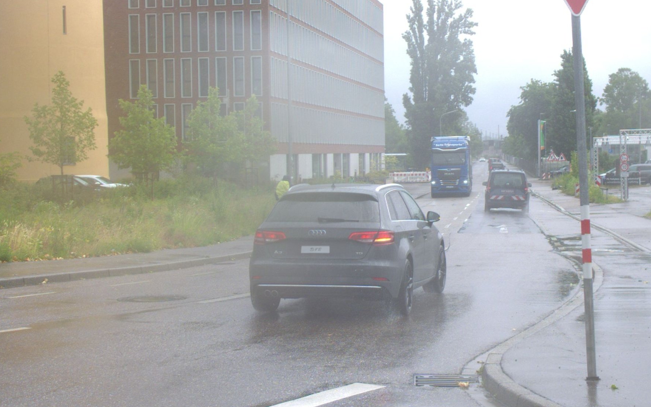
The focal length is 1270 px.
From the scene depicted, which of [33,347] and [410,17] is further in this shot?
[33,347]

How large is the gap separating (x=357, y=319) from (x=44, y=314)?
3.40m

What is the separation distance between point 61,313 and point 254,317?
84.3 inches

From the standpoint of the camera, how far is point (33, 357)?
10.6 meters

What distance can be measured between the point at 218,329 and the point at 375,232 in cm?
189

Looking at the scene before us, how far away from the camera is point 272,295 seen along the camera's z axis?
43.2 feet

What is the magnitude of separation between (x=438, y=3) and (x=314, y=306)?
494 centimetres

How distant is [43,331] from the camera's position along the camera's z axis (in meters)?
12.1

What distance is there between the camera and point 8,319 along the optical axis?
1317 centimetres

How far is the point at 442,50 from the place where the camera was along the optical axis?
877cm

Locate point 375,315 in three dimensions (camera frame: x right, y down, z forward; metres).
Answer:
(0.52, 1.15, 13.04)

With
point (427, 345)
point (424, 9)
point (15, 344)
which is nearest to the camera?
point (424, 9)

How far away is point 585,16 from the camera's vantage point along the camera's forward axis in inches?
342

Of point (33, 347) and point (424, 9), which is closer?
point (424, 9)

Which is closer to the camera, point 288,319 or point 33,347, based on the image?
point 33,347

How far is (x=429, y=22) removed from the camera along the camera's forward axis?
8829mm

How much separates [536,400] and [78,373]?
3504 millimetres

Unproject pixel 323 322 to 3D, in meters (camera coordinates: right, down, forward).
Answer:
(-0.02, 1.21, 13.00)

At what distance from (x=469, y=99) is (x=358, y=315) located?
4755mm

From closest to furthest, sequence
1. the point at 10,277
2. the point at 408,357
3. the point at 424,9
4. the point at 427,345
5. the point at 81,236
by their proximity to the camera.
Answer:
1. the point at 424,9
2. the point at 408,357
3. the point at 427,345
4. the point at 10,277
5. the point at 81,236

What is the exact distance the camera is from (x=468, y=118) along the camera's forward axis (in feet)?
28.8

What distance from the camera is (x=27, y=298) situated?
1567 centimetres

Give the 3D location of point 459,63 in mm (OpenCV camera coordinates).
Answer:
(933, -962, 8786)
